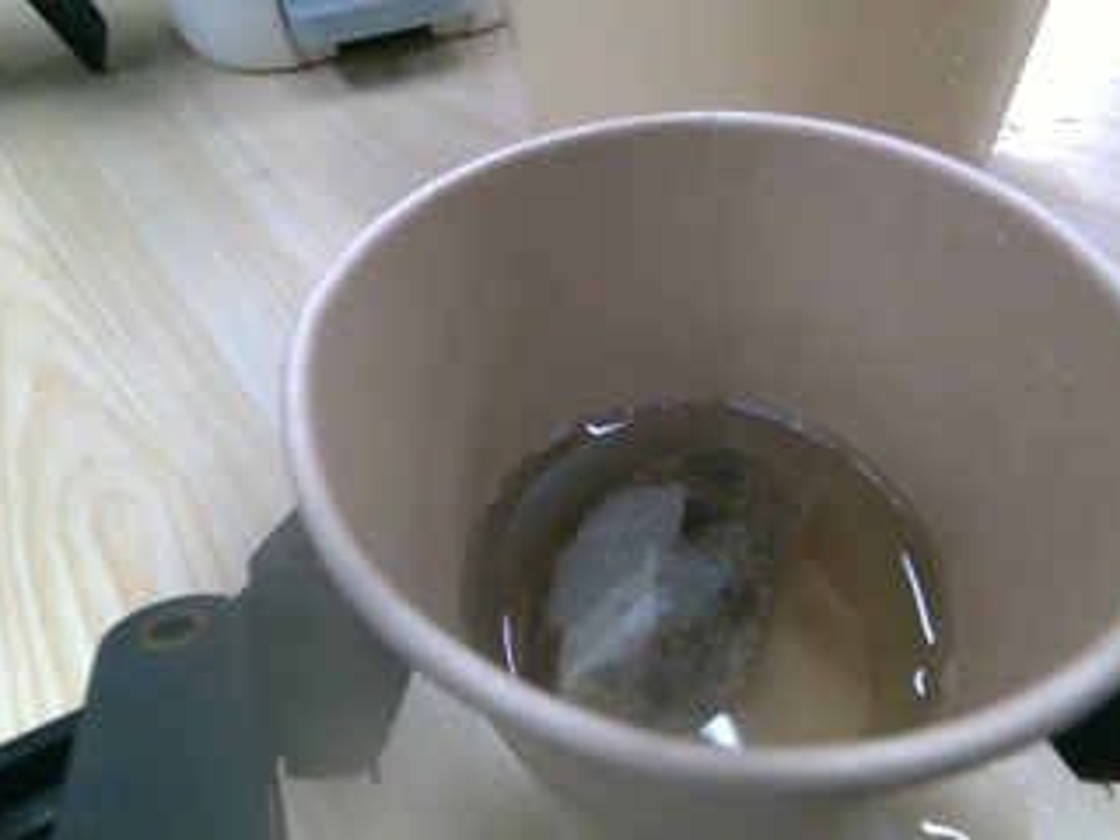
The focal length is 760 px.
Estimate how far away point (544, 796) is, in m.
0.116
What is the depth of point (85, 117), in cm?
29.3
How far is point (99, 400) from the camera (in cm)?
18.1
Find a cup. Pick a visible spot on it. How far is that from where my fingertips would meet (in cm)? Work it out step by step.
Where the fingertips would meet: pixel (678, 463), depth ≈ 11.2 cm
Cup: pixel (901, 68), depth ≈ 15.6 cm
Forward = object depth - fingertip depth = 15.6 - 11.2 = 4.4 cm
Right of the fingertips ≈ 5.0 cm
Down from the fingertips ≈ -7.9 cm
Total distance = √(forward² + right² + down²) = √(4.4² + 5.0² + (-7.9)²) = 10.3 cm
